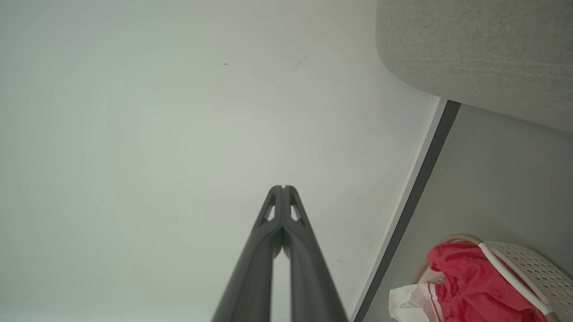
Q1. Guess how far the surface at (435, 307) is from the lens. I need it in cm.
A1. 45.4 cm.

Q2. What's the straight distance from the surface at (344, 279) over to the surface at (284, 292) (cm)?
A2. 24.3 cm.

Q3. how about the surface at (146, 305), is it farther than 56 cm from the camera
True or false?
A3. True.

